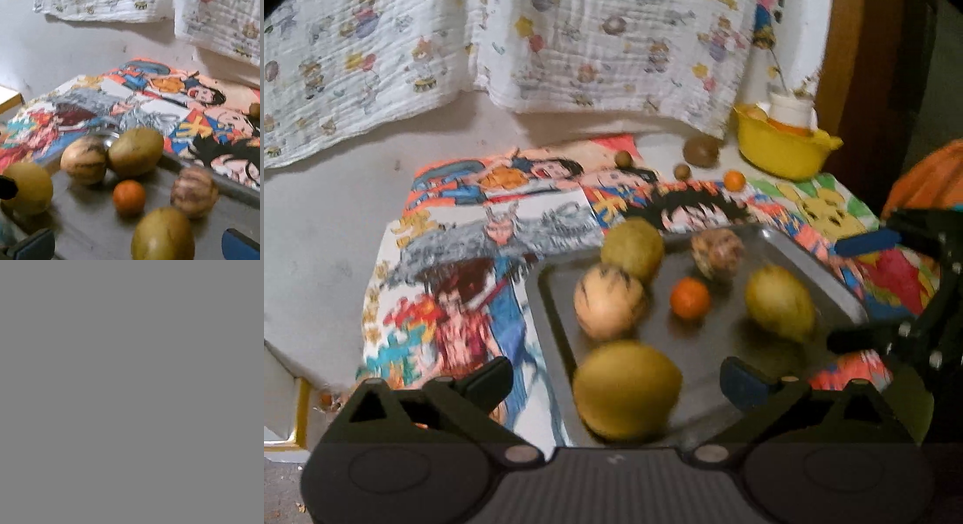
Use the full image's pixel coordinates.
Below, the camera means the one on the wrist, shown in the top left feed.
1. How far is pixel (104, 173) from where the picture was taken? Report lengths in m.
Its depth is about 0.280 metres.
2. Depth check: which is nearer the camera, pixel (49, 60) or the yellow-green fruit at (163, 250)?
That's the yellow-green fruit at (163, 250).
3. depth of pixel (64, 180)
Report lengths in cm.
It's 29.5 centimetres away.
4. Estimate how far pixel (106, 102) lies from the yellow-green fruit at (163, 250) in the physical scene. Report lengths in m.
My estimate is 0.324 metres.
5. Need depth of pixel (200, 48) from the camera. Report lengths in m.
It's 0.503 metres away.
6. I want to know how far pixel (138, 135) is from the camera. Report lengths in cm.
Pixel (138, 135) sits about 29.2 centimetres away.
